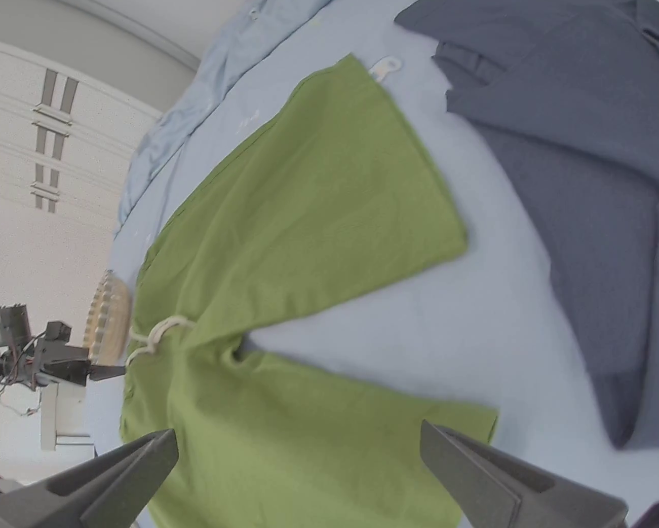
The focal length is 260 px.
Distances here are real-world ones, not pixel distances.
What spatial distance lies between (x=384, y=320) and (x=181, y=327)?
0.233 metres

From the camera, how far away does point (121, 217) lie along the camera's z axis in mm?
969

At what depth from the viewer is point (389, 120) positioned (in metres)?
0.197

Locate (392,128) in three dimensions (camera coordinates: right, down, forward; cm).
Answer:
(5.0, -10.4, 19.3)

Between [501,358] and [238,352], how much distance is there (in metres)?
0.195

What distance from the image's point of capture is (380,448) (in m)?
0.116

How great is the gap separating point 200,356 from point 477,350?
223mm

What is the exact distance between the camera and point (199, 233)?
1.024 feet

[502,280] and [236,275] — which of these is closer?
[502,280]

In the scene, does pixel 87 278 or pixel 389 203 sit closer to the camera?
pixel 389 203

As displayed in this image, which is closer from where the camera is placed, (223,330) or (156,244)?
(223,330)

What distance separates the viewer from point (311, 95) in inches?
10.11

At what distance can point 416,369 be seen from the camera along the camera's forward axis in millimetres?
130

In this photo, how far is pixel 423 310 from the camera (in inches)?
5.47

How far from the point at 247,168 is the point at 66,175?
6.393 ft

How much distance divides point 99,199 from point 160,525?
7.074 ft

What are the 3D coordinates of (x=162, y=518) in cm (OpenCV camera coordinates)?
(-17.4, 27.1, 16.5)

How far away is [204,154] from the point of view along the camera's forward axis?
0.461 m

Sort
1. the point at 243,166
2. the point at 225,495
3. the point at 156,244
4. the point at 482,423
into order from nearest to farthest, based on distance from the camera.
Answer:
the point at 482,423
the point at 225,495
the point at 243,166
the point at 156,244

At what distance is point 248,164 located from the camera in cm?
27.0

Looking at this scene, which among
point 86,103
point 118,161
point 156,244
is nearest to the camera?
point 156,244

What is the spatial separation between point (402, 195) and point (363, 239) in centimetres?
3.7

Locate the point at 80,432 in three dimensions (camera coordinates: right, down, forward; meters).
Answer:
(-2.881, 1.898, 1.810)
